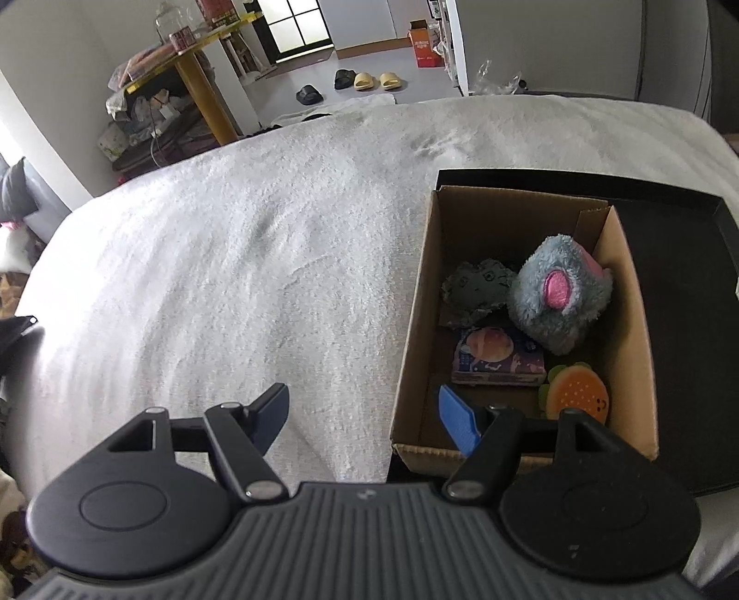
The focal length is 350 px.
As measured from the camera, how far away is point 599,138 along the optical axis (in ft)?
1.24

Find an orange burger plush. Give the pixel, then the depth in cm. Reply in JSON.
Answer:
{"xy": [578, 393], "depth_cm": 18.4}

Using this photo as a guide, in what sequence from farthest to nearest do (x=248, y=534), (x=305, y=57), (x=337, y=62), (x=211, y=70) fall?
(x=305, y=57), (x=337, y=62), (x=211, y=70), (x=248, y=534)

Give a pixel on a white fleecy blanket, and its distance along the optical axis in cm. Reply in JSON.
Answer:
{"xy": [231, 277], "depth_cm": 39.5}

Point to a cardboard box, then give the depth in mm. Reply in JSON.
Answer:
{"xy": [522, 217], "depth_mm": 235}

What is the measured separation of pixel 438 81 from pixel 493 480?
1.85 m

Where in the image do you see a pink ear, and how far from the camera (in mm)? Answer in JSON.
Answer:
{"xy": [559, 296], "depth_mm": 178}

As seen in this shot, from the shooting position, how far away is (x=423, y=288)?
199mm

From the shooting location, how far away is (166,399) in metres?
0.32

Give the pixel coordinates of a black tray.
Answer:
(684, 323)

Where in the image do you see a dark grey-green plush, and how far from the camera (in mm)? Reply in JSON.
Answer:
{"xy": [476, 291], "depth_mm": 253}

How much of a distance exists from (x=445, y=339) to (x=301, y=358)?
0.13 m

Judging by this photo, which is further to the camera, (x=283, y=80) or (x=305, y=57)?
(x=305, y=57)

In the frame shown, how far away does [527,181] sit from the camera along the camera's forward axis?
328 millimetres

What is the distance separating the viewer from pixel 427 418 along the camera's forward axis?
0.23 metres

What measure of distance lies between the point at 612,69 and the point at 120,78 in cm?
185.4

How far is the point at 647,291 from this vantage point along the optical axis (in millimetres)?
241

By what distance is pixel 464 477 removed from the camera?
0.209 feet

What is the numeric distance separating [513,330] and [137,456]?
242mm

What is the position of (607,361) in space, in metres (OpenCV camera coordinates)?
(0.169, 0.038, 0.195)

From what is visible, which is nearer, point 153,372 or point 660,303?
point 660,303

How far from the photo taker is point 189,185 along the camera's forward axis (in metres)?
0.57

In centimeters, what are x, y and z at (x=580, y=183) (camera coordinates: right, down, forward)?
(23.8, -13.7, 31.0)
